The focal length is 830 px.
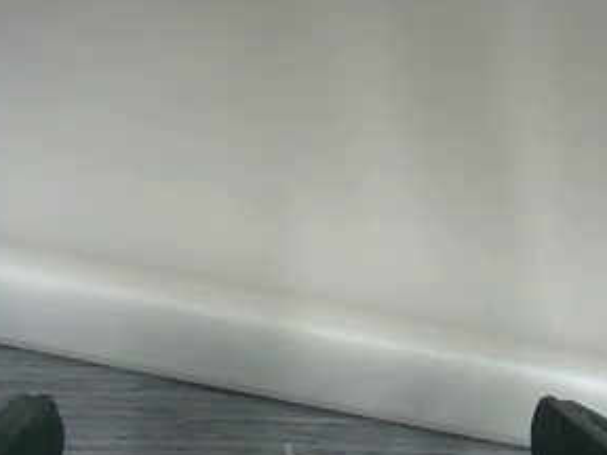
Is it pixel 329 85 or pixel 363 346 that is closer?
pixel 363 346

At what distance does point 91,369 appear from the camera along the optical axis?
0.673ft

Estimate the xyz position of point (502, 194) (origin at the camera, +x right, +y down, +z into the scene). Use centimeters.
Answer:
(4.9, -0.8, 20.5)

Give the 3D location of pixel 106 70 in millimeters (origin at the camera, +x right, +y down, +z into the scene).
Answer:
(-51, -40, 219)

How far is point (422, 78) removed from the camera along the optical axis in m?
0.223

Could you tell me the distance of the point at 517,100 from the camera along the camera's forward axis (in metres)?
0.220

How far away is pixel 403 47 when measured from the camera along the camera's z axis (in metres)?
0.228

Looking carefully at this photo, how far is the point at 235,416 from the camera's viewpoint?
0.200 m

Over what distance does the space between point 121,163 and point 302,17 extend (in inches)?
2.58

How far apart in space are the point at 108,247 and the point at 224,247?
0.088 feet

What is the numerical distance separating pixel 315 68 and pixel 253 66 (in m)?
0.016

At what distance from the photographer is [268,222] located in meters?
0.199

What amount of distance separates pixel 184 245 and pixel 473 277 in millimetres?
68

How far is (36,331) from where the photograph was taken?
0.197 meters

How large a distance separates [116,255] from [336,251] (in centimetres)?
5.1

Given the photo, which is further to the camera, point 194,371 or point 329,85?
point 329,85

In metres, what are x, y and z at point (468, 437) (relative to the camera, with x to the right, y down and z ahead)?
(0.040, 0.051, 0.197)

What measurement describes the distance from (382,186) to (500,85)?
0.046 m

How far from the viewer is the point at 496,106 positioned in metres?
0.219

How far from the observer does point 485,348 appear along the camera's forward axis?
7.25 inches

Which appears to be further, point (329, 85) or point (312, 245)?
point (329, 85)
